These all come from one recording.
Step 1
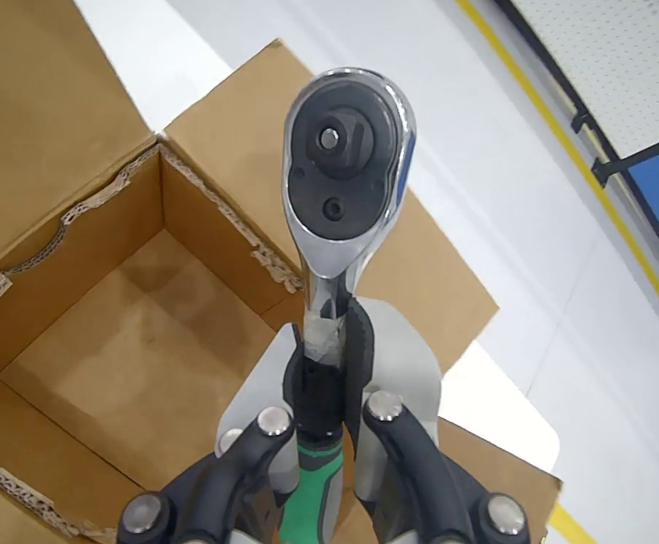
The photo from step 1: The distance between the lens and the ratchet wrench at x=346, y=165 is 0.092 m.
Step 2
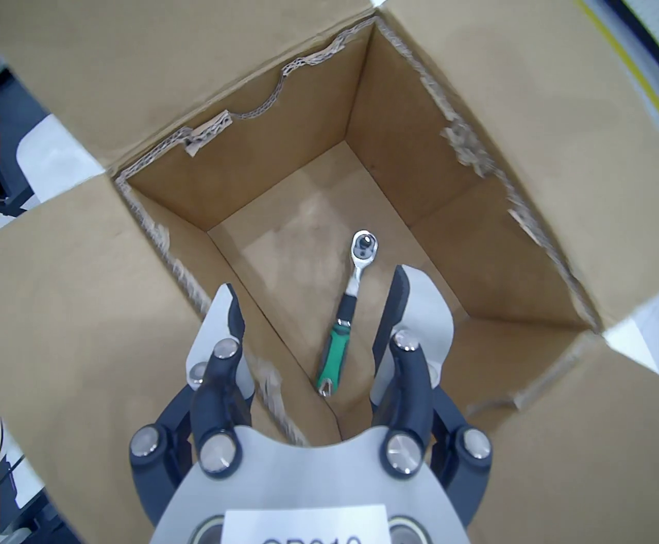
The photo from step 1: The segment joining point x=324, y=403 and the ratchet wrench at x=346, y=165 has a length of 0.073 m.
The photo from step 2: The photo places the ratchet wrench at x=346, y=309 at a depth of 0.293 m.
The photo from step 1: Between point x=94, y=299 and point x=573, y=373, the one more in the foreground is point x=94, y=299.
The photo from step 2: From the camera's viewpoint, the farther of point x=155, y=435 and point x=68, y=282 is point x=68, y=282.
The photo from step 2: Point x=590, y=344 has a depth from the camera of 0.180 m.
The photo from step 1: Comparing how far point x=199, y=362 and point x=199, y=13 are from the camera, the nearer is point x=199, y=362.
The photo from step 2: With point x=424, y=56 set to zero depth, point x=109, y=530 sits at -0.059 m.
